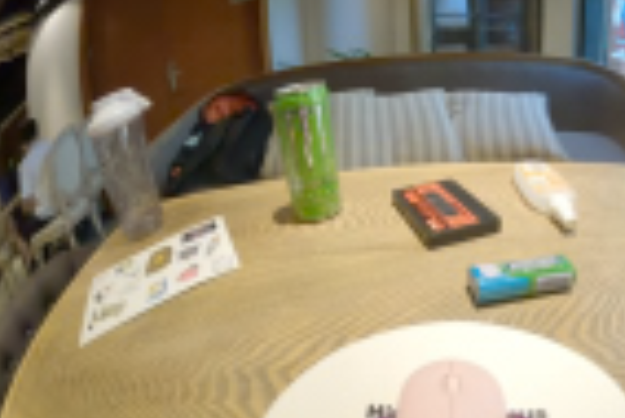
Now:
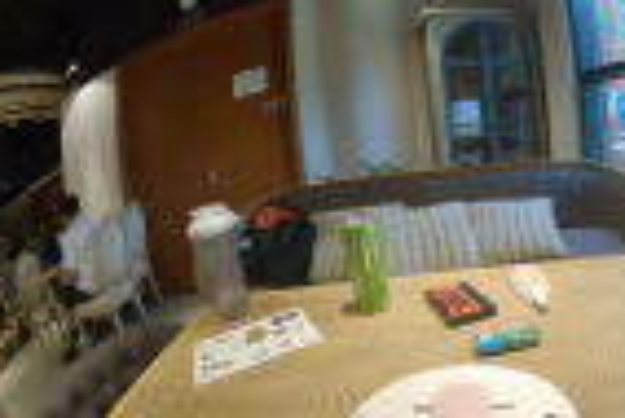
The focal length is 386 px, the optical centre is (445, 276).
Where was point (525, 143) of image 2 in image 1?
[514, 40]
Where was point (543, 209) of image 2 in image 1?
[537, 104]
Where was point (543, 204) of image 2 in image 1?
[537, 100]
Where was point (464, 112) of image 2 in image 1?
[450, 2]
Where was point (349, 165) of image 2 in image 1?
[319, 54]
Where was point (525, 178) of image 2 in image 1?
[517, 70]
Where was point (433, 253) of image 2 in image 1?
[406, 143]
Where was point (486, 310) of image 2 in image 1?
[484, 223]
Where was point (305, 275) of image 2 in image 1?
[257, 170]
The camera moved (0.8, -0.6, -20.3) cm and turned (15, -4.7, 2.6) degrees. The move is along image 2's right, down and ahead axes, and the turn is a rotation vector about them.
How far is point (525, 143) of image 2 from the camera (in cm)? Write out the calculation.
In image 1: (514, 40)
Lens distortion: too large to triangulate
Estimated depth ≈ 284.5 cm
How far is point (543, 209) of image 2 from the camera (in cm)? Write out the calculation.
In image 1: (537, 104)
Lens distortion: too large to triangulate
Estimated depth ≈ 153.0 cm
